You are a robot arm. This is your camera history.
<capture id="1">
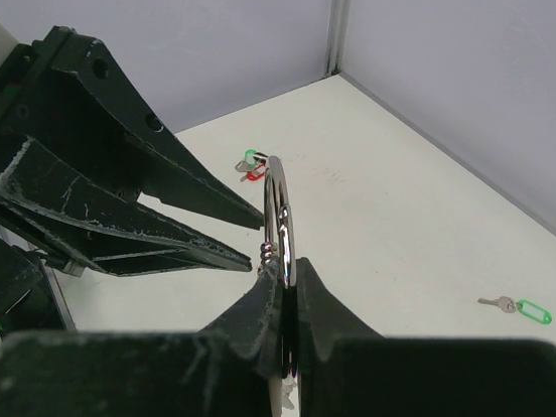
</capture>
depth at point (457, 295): 561 millimeters
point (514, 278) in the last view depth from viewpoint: 580 millimeters
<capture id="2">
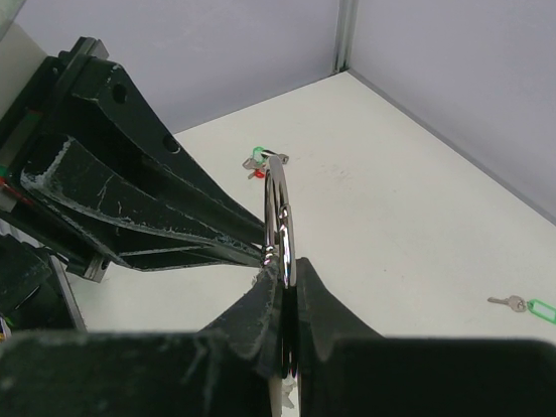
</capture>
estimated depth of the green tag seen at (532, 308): 537 millimeters
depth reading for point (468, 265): 587 millimeters
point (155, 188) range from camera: 189 millimeters
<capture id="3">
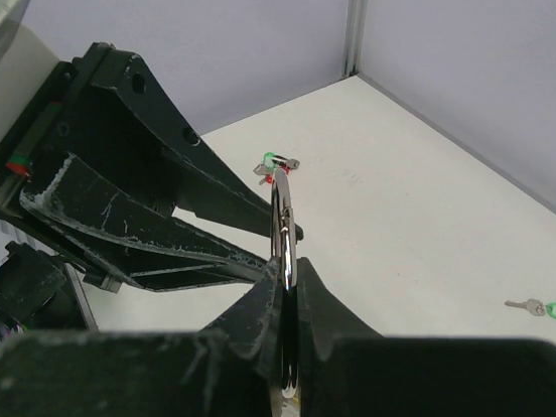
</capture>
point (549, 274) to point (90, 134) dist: 641 millimeters
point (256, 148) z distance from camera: 767 millimeters
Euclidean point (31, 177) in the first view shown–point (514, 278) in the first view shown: 640 millimeters
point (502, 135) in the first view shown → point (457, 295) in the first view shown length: 314 millimeters
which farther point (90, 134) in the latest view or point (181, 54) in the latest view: point (181, 54) in the latest view
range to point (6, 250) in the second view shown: 435 millimeters
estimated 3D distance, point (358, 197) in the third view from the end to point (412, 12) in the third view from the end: 374 millimeters
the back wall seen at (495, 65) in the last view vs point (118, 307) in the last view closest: point (118, 307) in the last view
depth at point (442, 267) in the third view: 577 millimeters
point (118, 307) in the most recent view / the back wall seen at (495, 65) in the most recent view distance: 716 millimeters
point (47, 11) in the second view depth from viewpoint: 594 millimeters
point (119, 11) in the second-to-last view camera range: 645 millimeters
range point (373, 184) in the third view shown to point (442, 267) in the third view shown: 193 millimeters
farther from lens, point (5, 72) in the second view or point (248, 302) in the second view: point (5, 72) in the second view
